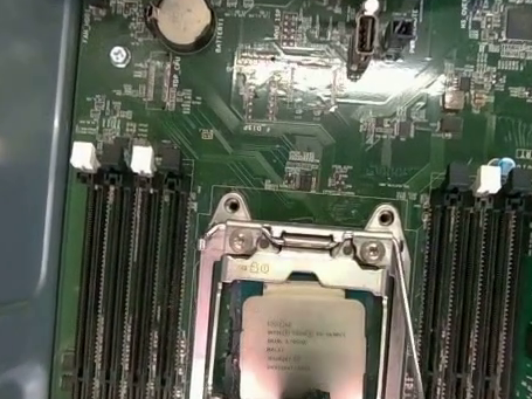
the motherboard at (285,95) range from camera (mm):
172
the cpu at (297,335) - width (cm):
4.4
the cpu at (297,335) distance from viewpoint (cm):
16.2
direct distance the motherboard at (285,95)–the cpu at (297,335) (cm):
8.7
